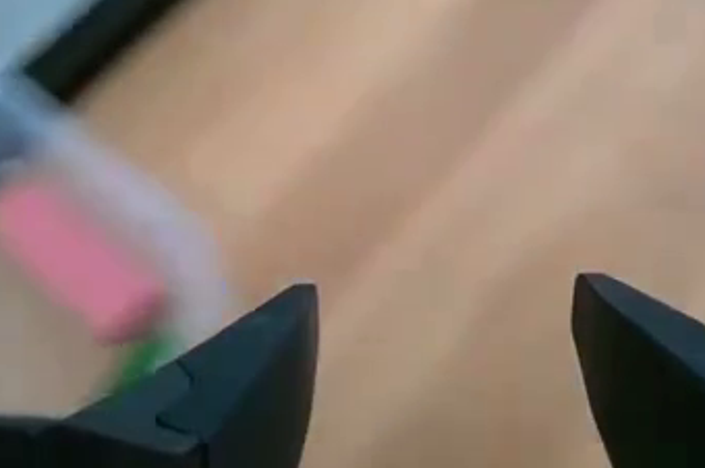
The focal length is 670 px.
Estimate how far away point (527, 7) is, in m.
0.28
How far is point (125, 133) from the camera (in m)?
0.28
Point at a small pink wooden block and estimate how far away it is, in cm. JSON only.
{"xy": [94, 278], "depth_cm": 24.1}
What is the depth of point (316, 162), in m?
0.27
